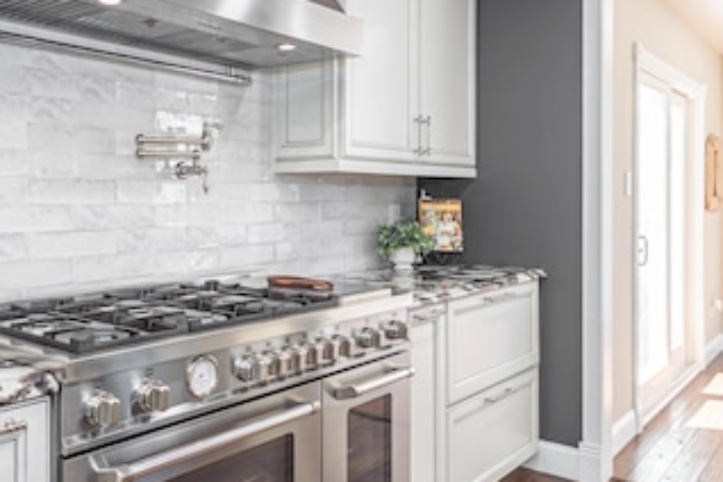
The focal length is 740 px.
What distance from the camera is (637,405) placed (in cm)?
429

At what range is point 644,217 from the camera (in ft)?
16.2

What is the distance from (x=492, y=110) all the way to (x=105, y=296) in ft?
7.47

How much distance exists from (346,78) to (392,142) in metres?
0.39

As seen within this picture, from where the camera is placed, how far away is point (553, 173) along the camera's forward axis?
11.8 ft

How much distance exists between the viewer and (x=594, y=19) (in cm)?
345

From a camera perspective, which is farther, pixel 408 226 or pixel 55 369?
pixel 408 226

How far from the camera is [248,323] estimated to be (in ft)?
6.12

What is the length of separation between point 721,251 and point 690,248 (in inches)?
42.4

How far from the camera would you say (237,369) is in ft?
5.97

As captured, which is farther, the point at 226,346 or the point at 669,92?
the point at 669,92

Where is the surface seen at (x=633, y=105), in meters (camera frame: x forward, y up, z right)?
(4.03, 0.71, 1.39)

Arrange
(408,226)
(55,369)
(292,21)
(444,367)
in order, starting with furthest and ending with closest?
1. (408,226)
2. (444,367)
3. (292,21)
4. (55,369)

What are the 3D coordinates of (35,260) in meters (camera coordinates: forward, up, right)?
(2.06, -0.06, -0.96)

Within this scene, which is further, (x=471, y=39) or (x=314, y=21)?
(x=471, y=39)

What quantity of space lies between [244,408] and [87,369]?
0.50m

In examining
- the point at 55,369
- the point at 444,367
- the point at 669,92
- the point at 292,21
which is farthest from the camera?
the point at 669,92

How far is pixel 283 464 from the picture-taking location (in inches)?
79.8

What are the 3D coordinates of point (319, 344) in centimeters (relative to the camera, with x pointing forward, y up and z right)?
(211, -29, -13)

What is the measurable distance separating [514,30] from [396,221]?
3.56ft

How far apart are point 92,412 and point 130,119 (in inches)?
45.7

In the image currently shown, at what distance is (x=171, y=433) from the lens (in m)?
1.66

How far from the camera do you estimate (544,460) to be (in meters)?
3.69
